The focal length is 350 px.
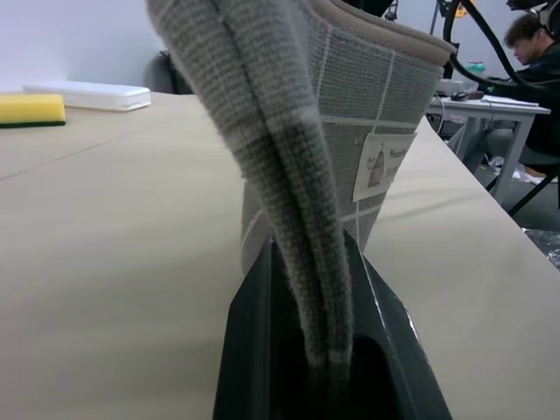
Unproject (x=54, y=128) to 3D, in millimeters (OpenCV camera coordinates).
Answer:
(-301, -113, 458)

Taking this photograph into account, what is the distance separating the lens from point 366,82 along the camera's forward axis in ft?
0.355

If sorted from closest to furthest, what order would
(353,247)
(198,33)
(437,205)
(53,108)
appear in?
1. (198,33)
2. (353,247)
3. (437,205)
4. (53,108)

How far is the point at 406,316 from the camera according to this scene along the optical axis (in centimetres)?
6.7

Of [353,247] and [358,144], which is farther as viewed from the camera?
[358,144]

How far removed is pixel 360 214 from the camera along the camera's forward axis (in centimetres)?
14.8

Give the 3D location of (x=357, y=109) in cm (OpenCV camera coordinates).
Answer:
(2.6, -3.4, 11.2)

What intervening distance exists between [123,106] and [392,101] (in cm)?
56.6

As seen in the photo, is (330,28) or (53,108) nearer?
(330,28)

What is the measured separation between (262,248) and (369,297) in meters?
0.027

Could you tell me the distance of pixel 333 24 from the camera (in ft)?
0.288

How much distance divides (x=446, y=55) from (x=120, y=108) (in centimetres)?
56.7

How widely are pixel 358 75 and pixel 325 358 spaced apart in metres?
0.082

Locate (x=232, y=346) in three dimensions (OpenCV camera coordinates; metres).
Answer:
(-0.008, 0.024, 0.062)

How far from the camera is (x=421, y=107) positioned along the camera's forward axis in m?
0.140

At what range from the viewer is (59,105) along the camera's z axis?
1.533 feet

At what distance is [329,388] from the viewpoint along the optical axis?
61 mm

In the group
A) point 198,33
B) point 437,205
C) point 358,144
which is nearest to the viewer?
point 198,33

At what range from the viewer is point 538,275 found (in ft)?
0.709

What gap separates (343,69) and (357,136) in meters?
0.028

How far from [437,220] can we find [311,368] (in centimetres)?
24.7

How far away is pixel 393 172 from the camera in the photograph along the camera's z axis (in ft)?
0.497
